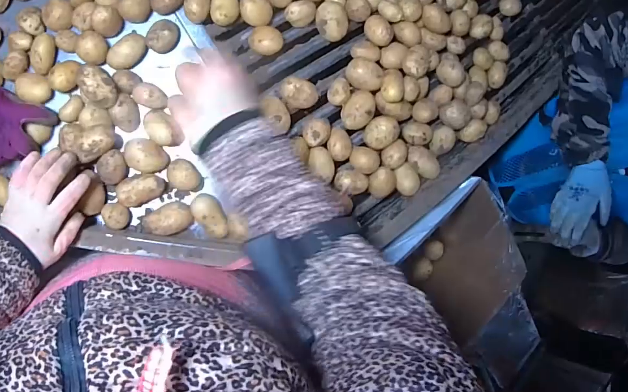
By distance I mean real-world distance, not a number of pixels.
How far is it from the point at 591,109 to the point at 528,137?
0.638 ft

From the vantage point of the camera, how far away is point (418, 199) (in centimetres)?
58.6

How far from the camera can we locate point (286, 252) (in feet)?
1.22

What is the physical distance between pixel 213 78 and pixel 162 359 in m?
0.31

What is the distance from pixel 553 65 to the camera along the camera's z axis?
2.348 feet

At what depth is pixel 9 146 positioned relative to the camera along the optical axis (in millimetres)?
382

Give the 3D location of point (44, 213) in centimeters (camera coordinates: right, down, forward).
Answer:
(-29.2, 2.8, 36.9)

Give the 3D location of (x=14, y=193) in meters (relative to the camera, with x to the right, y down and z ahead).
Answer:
(-0.336, 0.009, 0.362)

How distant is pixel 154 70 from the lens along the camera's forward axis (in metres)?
0.49

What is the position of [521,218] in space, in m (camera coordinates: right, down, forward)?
(0.461, 0.063, 0.807)

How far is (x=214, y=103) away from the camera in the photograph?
0.40 metres

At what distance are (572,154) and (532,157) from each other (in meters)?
0.16

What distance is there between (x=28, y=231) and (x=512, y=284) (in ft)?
2.49

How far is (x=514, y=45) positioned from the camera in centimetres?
68.8

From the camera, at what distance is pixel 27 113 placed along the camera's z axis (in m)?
0.39

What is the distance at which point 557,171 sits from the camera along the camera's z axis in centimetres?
69.0
